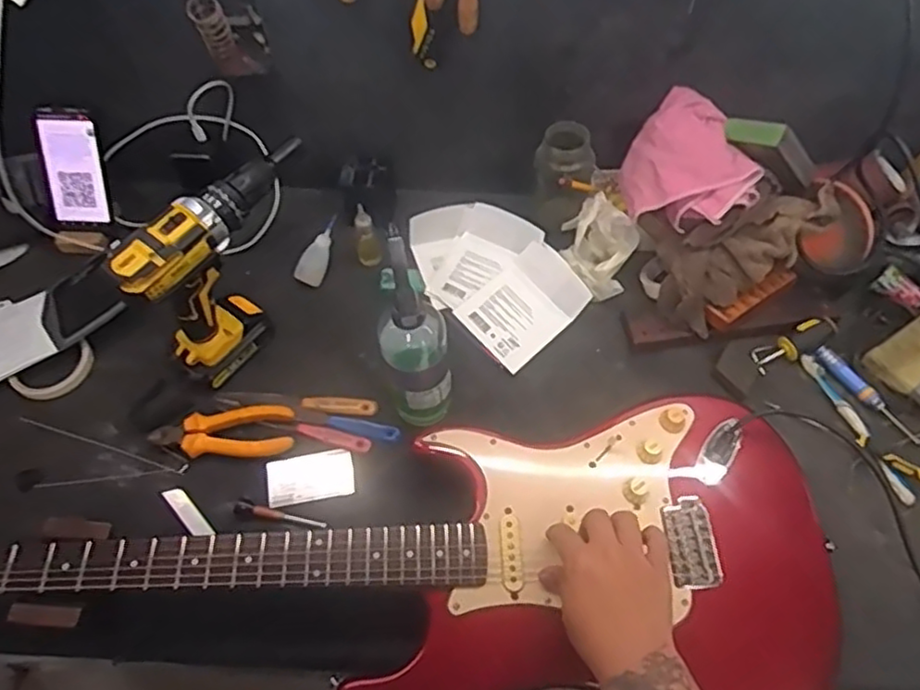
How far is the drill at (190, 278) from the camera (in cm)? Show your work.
Opposite edges: (120, 292), (300, 141)
Actual size parallel to the image plane: about 25.1 cm
Size in the image = sqrt((300 - 120)^2 + (292 - 141)^2) = 235 px
Focal length: about 670 px
Distance = focal length * actual size / size in the image = 670 * 25.1 / 235 = 71.6 cm
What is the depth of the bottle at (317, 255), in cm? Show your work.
Opposite edges: (336, 214), (304, 284)
Actual size parallel to the image plane: about 9.5 cm
Size in the image = sqrt((336 - 304)^2 + (284 - 214)^2) = 77 px
Distance = focal length * actual size / size in the image = 670 * 9.5 / 77 = 82.7 cm
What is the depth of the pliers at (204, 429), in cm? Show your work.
Opposite edges: (148, 439), (293, 437)
Actual size parallel to the image plane: about 15.4 cm
Size in the image = sqrt((293 - 148)^2 + (439 - 437)^2) = 145 px
Distance = focal length * actual size / size in the image = 670 * 15.4 / 145 = 71.2 cm
